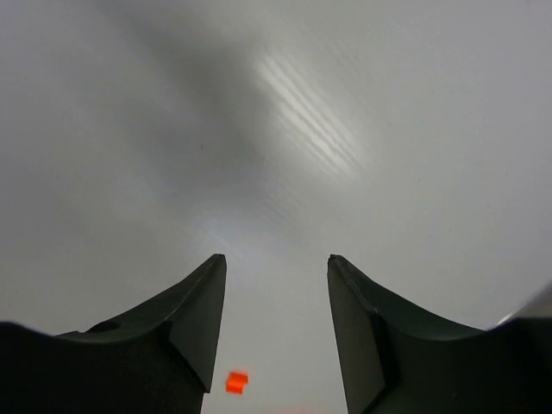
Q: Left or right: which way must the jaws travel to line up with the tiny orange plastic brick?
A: left
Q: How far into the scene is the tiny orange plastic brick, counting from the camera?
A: 0.304 m
